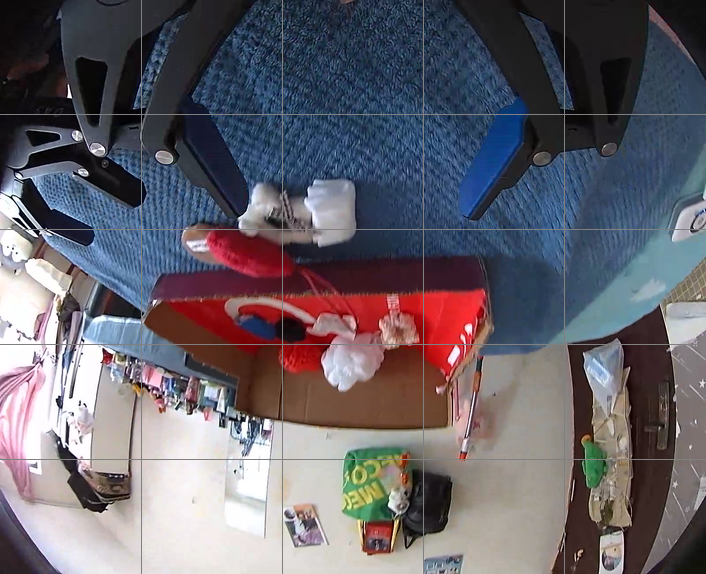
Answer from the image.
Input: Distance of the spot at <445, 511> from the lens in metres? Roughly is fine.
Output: 0.86 m
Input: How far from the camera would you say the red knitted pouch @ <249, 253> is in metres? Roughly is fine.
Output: 0.19 m
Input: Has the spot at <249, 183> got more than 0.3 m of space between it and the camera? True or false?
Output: false
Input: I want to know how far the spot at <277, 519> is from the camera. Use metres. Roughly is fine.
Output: 1.09 m
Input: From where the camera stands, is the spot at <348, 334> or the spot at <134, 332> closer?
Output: the spot at <348, 334>
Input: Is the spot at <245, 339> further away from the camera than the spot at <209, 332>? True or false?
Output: true
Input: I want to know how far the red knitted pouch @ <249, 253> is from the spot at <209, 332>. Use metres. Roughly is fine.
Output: 0.24 m
